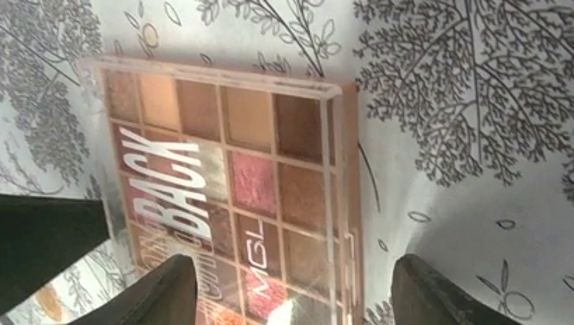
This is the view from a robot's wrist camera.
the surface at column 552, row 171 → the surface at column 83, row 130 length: 179 millimeters
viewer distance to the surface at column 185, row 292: 134 millimeters
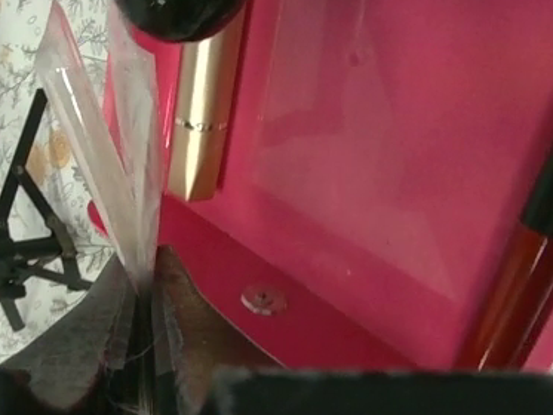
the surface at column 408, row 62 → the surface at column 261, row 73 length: 56 millimeters
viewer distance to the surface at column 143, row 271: 119 millimeters
